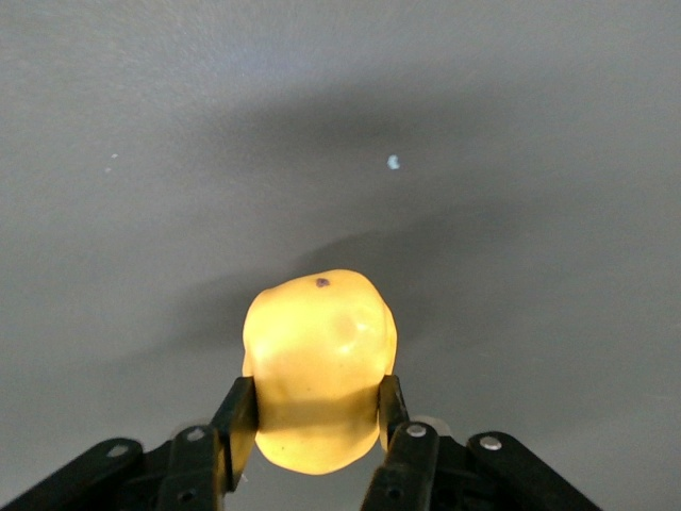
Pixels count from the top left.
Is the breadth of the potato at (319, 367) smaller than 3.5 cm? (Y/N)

N.

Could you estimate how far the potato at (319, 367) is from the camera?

14.2 cm.

